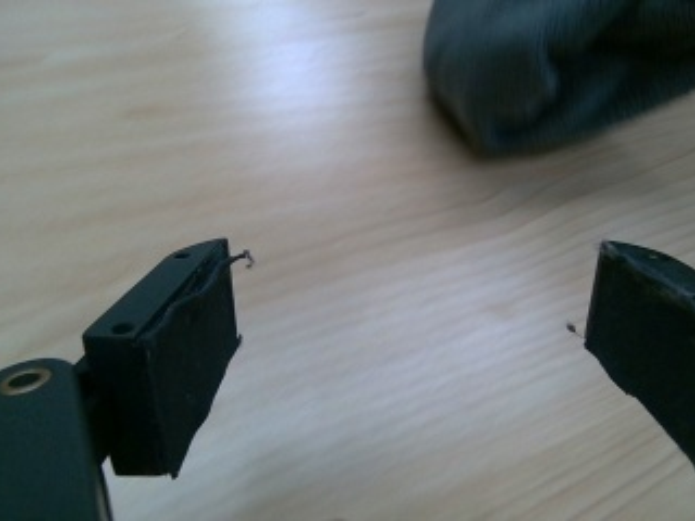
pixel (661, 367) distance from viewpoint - 3 inches
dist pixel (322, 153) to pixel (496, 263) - 4 inches
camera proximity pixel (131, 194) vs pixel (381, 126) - pixel (131, 194)
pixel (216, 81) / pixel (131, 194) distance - 3 inches
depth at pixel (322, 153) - 9 inches
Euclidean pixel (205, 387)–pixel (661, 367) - 3 inches
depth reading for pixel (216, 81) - 10 inches
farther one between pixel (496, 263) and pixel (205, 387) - pixel (496, 263)
